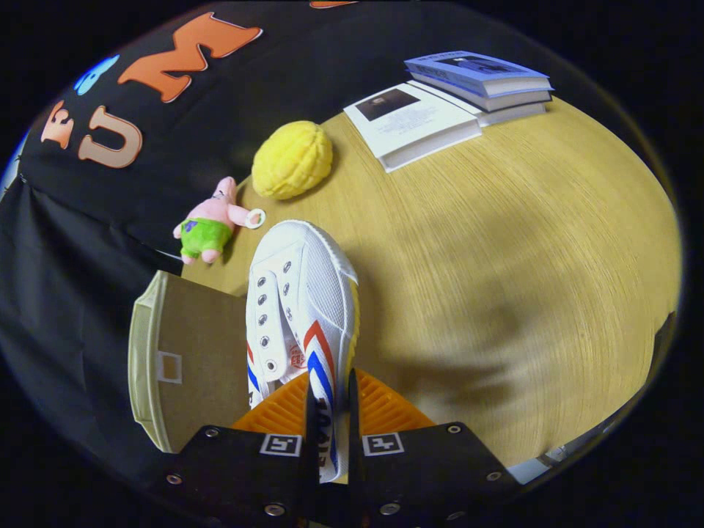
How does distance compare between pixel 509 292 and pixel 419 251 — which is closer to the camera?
pixel 509 292

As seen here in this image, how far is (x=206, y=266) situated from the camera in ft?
1.915

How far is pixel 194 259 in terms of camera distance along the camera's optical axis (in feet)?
1.682

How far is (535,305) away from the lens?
0.177 metres

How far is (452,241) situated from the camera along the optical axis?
0.252m

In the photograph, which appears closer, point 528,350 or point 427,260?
point 528,350

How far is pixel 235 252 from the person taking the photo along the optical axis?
0.508 meters

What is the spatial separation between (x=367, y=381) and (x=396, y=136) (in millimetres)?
361

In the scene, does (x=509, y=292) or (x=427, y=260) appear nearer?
(x=509, y=292)

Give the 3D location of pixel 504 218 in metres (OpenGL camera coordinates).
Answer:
(0.169, 0.059, -0.225)

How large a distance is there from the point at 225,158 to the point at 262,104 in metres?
0.261

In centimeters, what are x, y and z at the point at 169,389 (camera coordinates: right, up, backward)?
(-19.4, -15.4, -16.7)

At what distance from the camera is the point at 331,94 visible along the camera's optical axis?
0.527m

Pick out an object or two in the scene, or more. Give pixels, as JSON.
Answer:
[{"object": "white shoe", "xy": [298, 293]}]

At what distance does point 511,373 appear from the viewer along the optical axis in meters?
0.164

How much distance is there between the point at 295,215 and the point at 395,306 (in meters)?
0.272

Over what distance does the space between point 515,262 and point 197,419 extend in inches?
15.55

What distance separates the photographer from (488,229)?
231 mm
